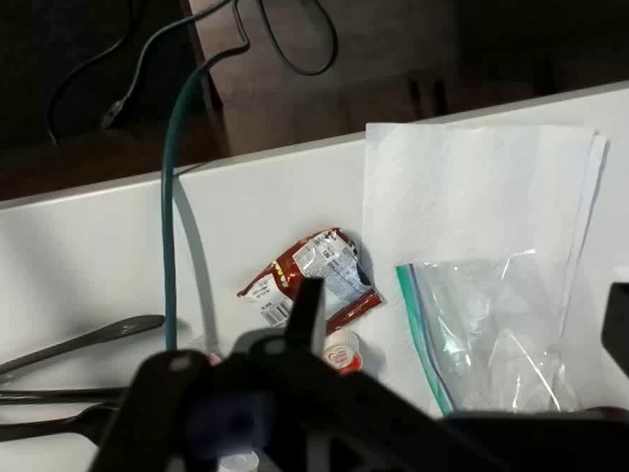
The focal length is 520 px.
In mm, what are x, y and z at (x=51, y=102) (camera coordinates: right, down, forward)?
(-590, -302, 1251)

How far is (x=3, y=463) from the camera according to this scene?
0.523 meters

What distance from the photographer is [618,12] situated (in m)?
1.117

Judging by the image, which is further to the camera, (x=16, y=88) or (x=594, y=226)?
(x=16, y=88)

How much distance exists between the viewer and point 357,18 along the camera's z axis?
1.161 meters

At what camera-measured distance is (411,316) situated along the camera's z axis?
435 millimetres

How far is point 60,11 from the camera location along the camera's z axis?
1180 millimetres

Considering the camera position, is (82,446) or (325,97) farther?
(325,97)

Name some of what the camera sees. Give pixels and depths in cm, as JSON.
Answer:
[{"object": "packet", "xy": [319, 258], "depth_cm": 41.7}]

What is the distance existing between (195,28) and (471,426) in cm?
123.2

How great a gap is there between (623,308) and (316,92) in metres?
1.138

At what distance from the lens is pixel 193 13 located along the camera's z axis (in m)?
1.170

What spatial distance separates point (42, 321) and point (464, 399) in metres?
0.377

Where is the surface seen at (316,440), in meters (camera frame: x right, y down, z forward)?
(0.000, 0.037, 0.094)

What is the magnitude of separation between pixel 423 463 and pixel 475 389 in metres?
0.430

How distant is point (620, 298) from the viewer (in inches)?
5.56

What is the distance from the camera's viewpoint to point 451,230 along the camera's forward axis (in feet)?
1.377
